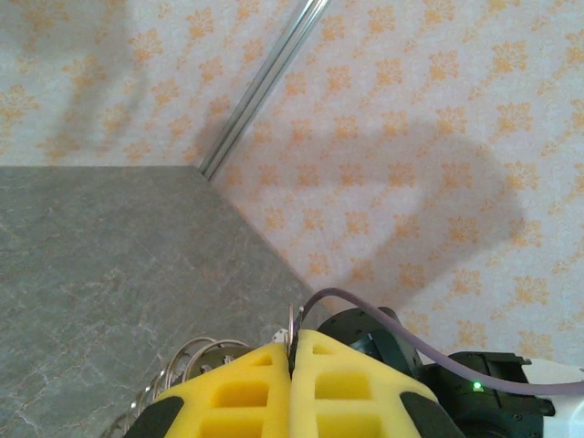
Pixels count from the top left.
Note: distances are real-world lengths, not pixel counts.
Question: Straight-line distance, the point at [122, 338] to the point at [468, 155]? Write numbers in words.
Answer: fifty-nine centimetres

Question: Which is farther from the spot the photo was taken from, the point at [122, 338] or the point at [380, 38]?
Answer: the point at [380, 38]

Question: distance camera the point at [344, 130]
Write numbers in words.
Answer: seventy centimetres

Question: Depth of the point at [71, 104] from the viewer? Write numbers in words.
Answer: fifty centimetres

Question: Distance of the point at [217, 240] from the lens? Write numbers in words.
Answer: sixty-six centimetres

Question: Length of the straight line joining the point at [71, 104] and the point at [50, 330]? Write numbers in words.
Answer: thirty-one centimetres

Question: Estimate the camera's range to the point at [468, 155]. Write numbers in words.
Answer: sixty-one centimetres

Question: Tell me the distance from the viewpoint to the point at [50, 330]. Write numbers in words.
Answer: thirty-seven centimetres

